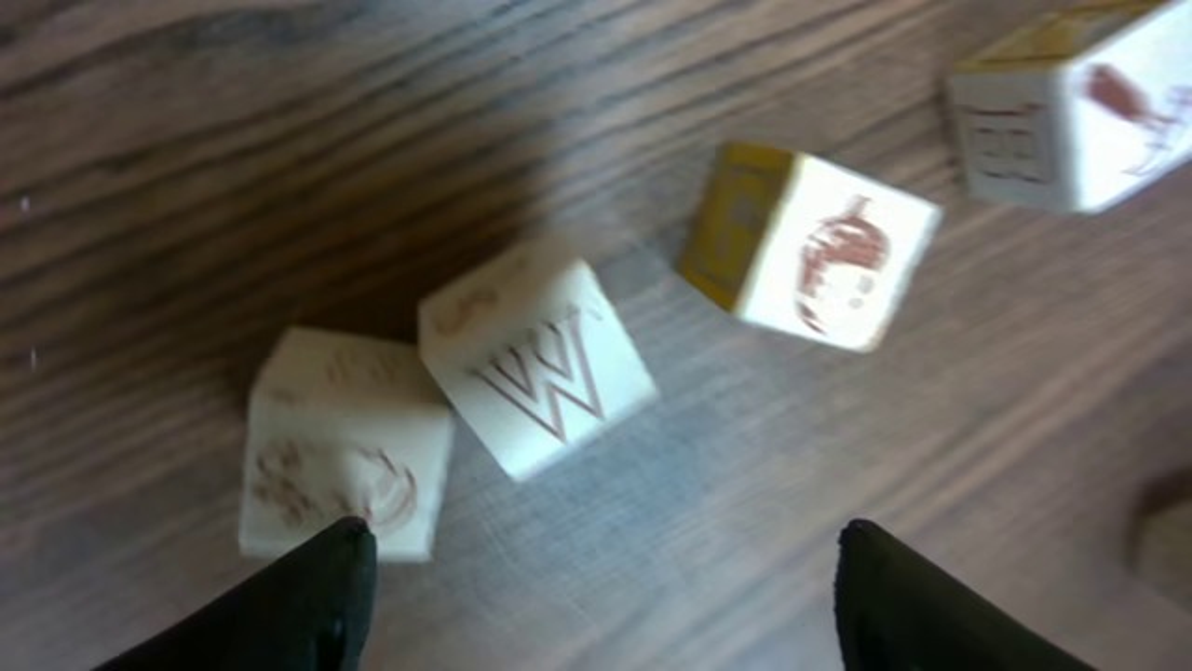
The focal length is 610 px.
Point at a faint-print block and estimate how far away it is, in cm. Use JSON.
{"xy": [345, 466], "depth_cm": 9.6}
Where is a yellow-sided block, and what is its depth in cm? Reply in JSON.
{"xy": [820, 252], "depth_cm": 10.3}
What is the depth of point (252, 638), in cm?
6.3
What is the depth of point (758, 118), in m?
0.124
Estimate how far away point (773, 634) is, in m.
0.181
